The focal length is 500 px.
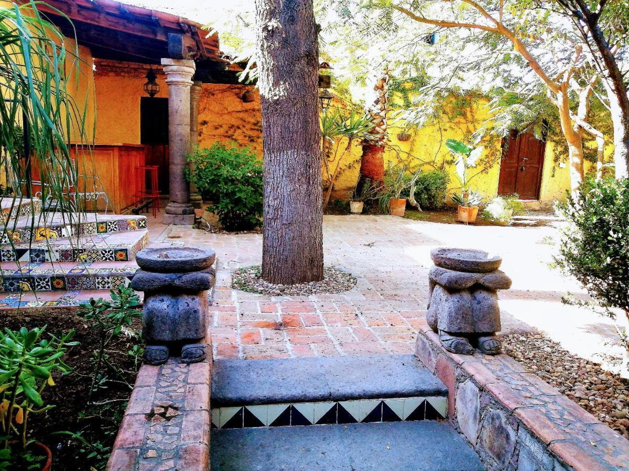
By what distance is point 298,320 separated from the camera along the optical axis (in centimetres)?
410

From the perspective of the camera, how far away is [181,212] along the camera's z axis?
8984 millimetres

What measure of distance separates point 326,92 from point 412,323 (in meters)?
8.19

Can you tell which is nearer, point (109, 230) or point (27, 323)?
point (27, 323)

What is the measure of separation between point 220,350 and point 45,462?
5.09ft

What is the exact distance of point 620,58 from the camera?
7355 mm

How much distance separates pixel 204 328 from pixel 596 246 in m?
2.54

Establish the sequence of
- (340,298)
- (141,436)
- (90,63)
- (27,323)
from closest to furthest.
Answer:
(141,436), (27,323), (340,298), (90,63)

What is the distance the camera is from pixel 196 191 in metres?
10.7

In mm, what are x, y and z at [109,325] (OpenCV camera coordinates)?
(-1178, 520, 2879)

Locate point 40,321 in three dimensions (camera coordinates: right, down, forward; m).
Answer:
(-1.90, 0.59, 3.46)

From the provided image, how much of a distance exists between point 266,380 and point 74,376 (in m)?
1.08

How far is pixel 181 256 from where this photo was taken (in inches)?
115

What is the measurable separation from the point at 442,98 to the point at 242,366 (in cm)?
1085

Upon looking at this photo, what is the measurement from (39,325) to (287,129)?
2.78 m

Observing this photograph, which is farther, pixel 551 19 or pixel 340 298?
pixel 551 19

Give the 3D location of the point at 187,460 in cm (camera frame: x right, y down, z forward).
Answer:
(-48, 85, 189)

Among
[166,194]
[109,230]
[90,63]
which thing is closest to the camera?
[109,230]

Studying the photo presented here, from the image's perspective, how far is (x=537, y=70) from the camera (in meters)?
6.70

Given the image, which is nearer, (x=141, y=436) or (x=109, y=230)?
(x=141, y=436)

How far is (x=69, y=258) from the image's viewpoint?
4859 mm

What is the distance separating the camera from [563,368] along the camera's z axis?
3293mm

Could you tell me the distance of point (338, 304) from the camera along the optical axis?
15.1ft
